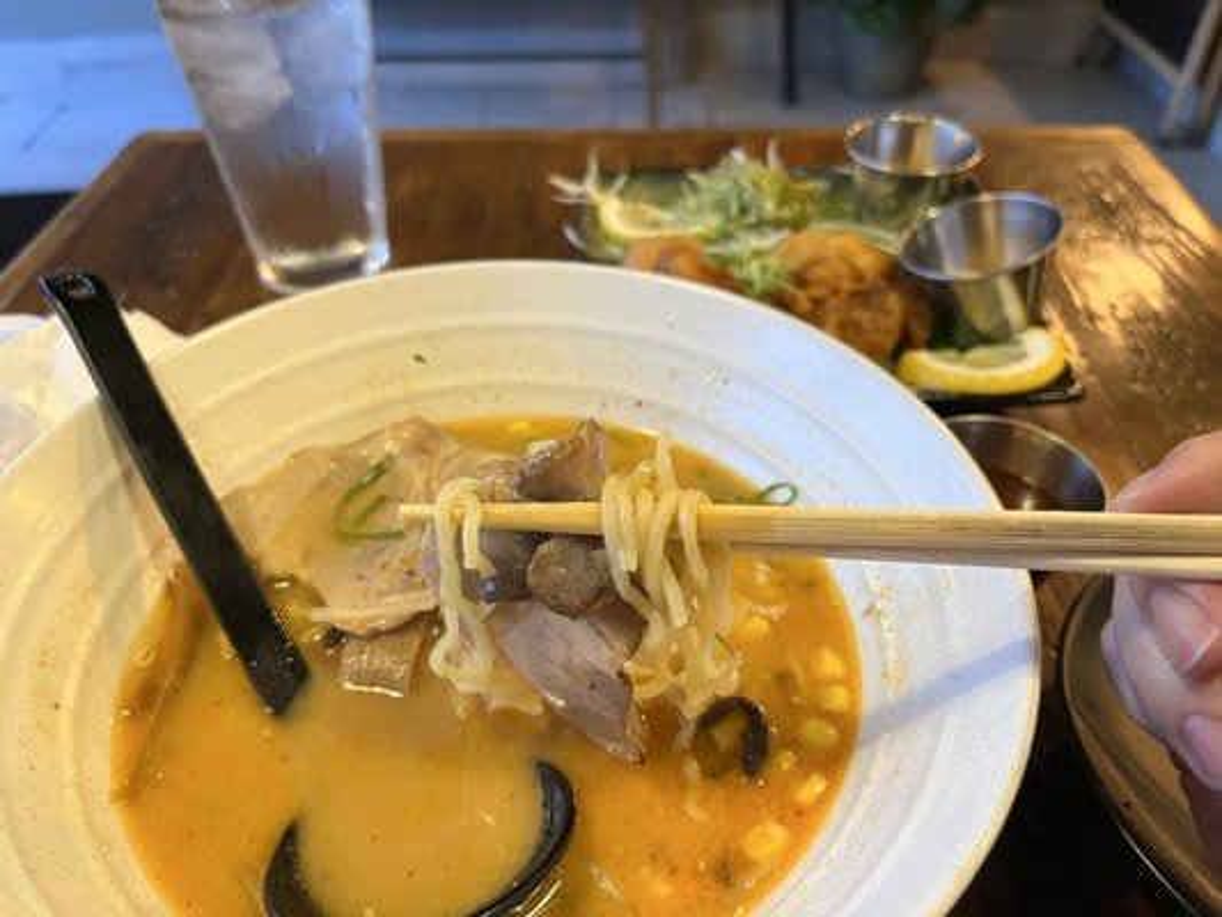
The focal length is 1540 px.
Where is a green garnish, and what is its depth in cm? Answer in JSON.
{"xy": [755, 193], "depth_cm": 58.5}
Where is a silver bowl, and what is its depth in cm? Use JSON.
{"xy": [987, 257], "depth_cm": 55.7}
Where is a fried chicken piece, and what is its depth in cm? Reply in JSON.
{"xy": [851, 292], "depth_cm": 51.9}
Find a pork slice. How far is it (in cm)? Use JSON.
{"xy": [319, 500], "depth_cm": 43.3}
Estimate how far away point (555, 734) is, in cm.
39.2
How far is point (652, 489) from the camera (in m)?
0.37
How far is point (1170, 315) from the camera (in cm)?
53.0
